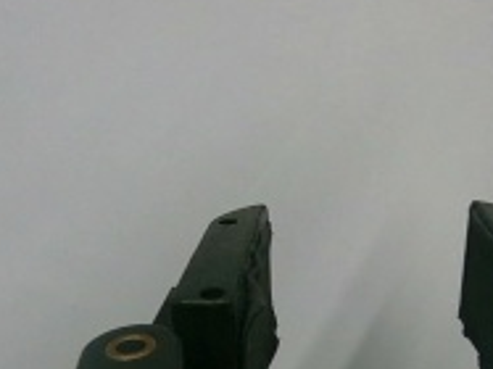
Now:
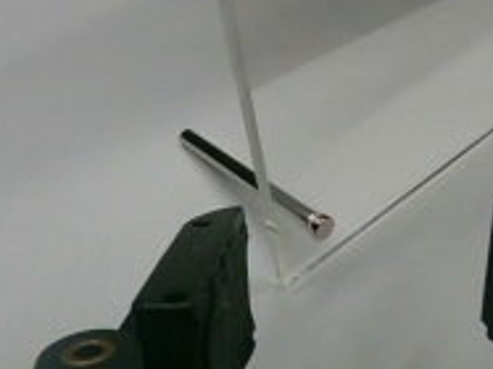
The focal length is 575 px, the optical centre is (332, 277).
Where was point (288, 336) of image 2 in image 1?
hidden
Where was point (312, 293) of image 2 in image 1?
hidden
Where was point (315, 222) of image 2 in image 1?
moved
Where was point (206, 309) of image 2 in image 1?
on the gripper
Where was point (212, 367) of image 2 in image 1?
on the gripper
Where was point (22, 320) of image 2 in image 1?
out of view
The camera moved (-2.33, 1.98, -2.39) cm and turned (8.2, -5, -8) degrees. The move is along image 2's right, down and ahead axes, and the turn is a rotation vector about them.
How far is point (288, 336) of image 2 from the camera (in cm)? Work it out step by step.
Same point in image 1: hidden, so can't triangulate
Depth by eye ≈ 16.2 cm
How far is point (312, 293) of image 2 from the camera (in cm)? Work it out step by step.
Same point in image 1: hidden, so can't triangulate
Depth by eye ≈ 17.1 cm
